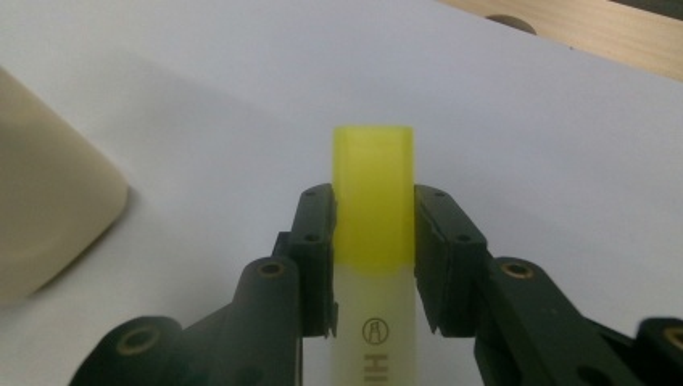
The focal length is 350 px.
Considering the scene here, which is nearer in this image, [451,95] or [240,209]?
[240,209]

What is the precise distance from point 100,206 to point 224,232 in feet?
0.192

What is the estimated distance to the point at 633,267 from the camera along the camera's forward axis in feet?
0.542

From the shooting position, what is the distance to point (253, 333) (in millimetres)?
54

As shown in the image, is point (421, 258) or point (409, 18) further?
point (409, 18)

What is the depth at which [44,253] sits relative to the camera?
155 millimetres

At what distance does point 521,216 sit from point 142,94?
242 millimetres

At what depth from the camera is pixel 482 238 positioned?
74 mm

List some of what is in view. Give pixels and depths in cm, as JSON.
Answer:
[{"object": "cup", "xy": [50, 234], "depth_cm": 15.2}, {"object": "highlighter", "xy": [374, 242], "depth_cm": 9.4}]

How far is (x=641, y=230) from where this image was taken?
174 mm

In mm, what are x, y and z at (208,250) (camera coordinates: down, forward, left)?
(29, 177, 67)

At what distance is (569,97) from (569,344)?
214 mm

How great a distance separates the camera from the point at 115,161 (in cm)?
20.6

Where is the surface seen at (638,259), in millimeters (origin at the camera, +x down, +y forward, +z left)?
(32, 167, -143)

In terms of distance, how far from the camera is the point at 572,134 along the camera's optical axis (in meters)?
0.202

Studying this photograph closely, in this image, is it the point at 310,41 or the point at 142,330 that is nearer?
the point at 142,330

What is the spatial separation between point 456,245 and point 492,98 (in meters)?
0.175

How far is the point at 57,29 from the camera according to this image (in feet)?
0.869
